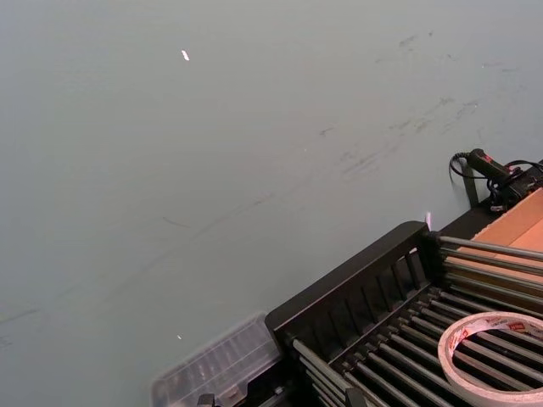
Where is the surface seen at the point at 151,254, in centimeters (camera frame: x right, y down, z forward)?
(-14.4, 6.0, 39.4)

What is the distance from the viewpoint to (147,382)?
0.424 meters

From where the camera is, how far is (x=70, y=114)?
0.340m

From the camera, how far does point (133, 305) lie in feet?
1.307

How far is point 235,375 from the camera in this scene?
0.384 m

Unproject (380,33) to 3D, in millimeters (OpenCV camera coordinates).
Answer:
(143, -231, 452)

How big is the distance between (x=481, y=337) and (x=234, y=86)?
0.370m

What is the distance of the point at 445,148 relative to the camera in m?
0.543

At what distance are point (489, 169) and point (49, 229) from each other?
2.000 feet

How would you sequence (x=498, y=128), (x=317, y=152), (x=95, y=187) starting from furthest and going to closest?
1. (x=498, y=128)
2. (x=317, y=152)
3. (x=95, y=187)

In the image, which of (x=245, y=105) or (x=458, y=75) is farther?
(x=458, y=75)

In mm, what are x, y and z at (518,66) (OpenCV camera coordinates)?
(420, -236, 573)

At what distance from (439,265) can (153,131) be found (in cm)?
37.7

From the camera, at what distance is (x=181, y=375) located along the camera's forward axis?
16.47 inches

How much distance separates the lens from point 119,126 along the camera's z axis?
35.6cm

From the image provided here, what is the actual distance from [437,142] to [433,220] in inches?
5.00

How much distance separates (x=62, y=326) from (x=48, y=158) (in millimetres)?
190

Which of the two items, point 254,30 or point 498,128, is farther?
point 498,128

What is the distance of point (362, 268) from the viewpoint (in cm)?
39.1

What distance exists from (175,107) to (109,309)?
24.5 cm

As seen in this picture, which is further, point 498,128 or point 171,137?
point 498,128

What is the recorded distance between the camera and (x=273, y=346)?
38.7 centimetres

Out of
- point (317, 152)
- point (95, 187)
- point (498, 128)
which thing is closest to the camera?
point (95, 187)
